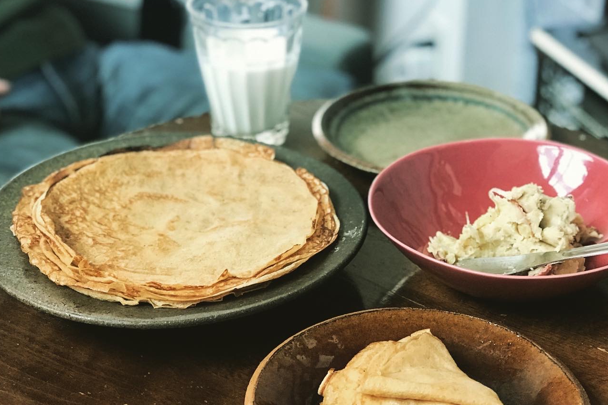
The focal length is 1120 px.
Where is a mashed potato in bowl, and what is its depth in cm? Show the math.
Location: (519, 229)
Edge pixels: (430, 239), (593, 228)
Apparent size = sqrt((593 - 430)^2 + (239 - 228)^2) = 163 px
Actual size ≈ 9.7 cm
Depth = focal length * actual size / apparent size = 1120 * 9.7 / 163 = 66.7 cm
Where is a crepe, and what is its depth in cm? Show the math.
Location: (174, 221)
Edge pixels: (14, 232), (333, 210)
Apparent size = sqrt((333 - 14)^2 + (232 - 210)^2) = 320 px
Actual size ≈ 19.6 cm
Depth = focal length * actual size / apparent size = 1120 * 19.6 / 320 = 68.6 cm
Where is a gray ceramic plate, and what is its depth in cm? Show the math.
Location: (417, 120)
Edge pixels: (312, 131), (535, 110)
Apparent size = sqrt((535 - 312)^2 + (131 - 110)^2) = 224 px
Actual size ≈ 17.4 cm
Depth = focal length * actual size / apparent size = 1120 * 17.4 / 224 = 87.0 cm
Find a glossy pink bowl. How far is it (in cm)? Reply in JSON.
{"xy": [506, 165], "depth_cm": 74.5}
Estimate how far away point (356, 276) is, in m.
0.691
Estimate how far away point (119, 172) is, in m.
0.730
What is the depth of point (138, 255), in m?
0.651
